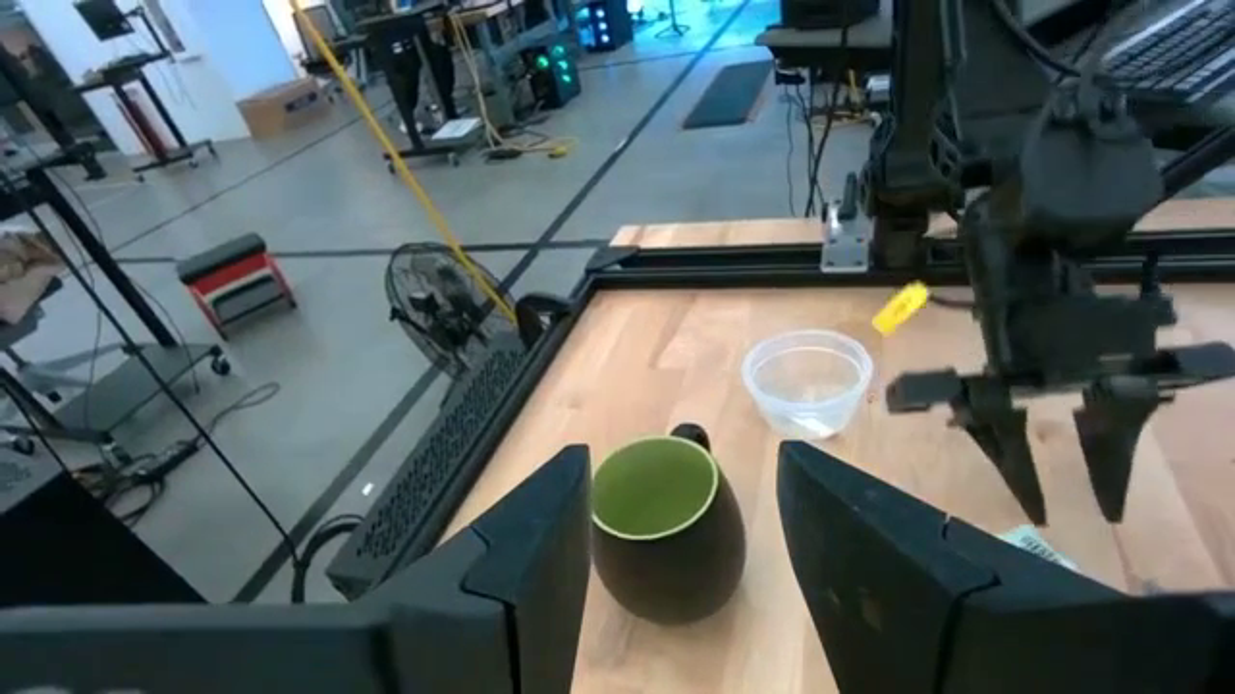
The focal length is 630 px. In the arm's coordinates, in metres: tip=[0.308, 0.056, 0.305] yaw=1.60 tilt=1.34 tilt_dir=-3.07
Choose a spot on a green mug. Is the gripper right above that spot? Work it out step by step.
Green mug: at (666, 506)
Spot straight below the gripper: below the image
Gap right in the image ≈ -0.025 m
Gap up in the image ≈ 0.210 m
Image right, in the arm's axes = (cos(yaw), sin(yaw)) = (cos(1.60), sin(1.60)) = (-0.029, 1.000)
Image up, in the arm's axes = (-sin(yaw), cos(yaw)) = (-1.000, -0.029)
Move = gap right × image right + gap up × image up = -0.025 × (-0.029, 1.000) + 0.210 × (-1.000, -0.029) = (-0.209, -0.031) m
Target = tip + move = (0.308, 0.056) + (-0.209, -0.031) = (0.099, 0.025) m
Length of the move = √((-0.209)² + (-0.031)²) = 0.211 m
Lined up (within 0.02 m)? 0.211 ≥ 0.02, so no
